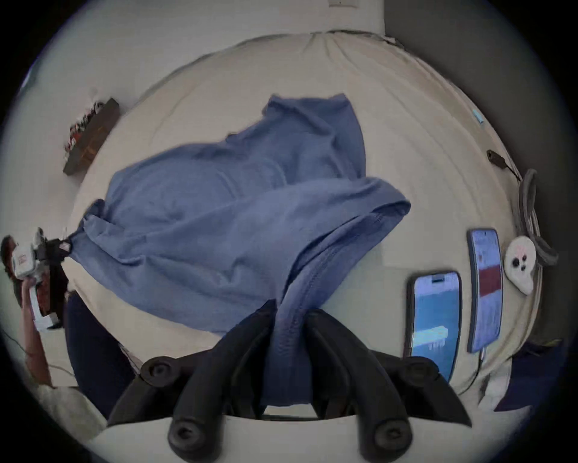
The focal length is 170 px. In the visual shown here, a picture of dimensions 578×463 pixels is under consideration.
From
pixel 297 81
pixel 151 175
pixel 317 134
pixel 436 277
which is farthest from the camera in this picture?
pixel 297 81

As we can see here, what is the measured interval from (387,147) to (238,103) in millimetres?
306

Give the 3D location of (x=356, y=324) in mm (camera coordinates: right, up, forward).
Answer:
(67, -91, 145)

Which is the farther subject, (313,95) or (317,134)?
(313,95)

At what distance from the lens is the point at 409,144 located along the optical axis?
189 millimetres

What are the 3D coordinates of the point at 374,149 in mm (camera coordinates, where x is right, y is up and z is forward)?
(116, 110, 195)

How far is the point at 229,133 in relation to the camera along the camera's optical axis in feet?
0.824

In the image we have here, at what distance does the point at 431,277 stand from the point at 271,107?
1.110 feet

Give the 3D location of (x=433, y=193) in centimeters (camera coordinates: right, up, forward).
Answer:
(18.5, 5.0, 16.4)

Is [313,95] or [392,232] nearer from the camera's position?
[392,232]

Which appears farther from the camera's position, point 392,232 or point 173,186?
point 173,186

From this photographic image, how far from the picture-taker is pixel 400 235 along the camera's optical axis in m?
0.161

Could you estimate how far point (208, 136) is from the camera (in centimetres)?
26.5

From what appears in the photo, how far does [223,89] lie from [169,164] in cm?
28.1

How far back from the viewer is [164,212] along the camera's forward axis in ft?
0.676

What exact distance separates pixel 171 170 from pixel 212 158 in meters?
0.092

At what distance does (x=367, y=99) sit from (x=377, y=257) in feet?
0.941

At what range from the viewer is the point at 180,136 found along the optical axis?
0.291 m

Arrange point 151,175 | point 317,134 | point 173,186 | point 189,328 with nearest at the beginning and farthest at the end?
point 189,328 < point 317,134 < point 173,186 < point 151,175

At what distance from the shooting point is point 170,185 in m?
0.225

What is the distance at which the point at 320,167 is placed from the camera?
0.177 meters

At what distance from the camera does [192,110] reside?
0.327 m

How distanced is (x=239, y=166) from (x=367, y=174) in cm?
15.9
